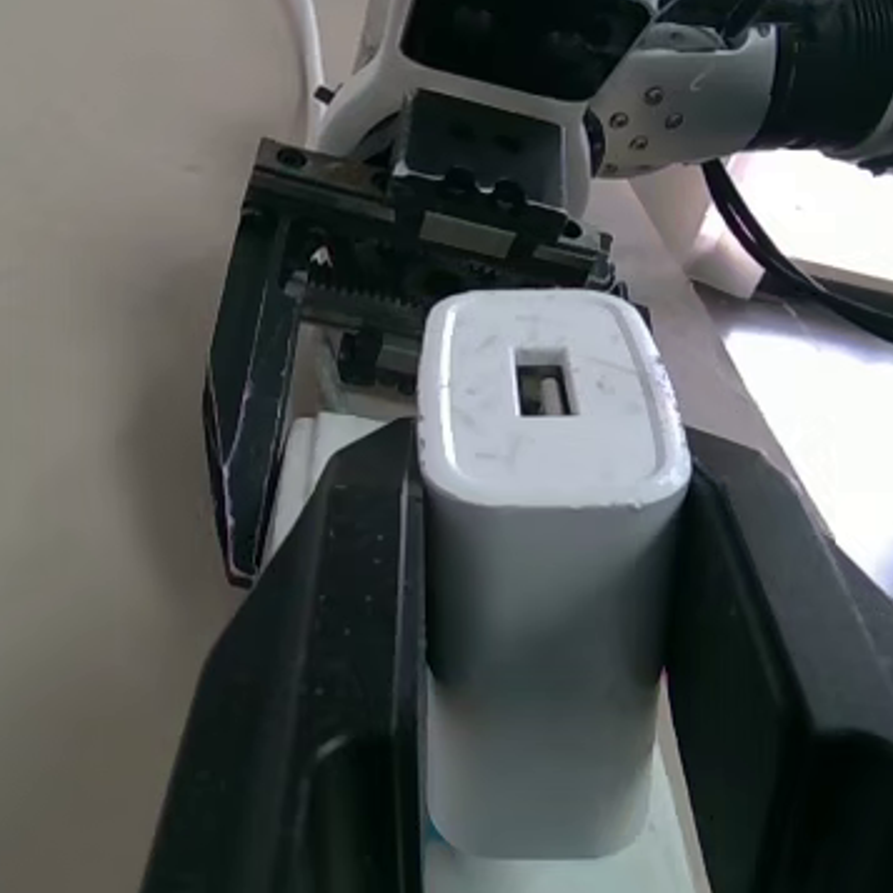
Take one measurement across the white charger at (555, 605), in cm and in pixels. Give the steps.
Real span ≈ 5.8 cm
Edges: (555, 291), (555, 859)
Apparent span = 859 - 291 = 568 px
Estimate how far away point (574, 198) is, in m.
0.226
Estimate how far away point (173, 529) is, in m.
0.181
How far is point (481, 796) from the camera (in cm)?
9.6
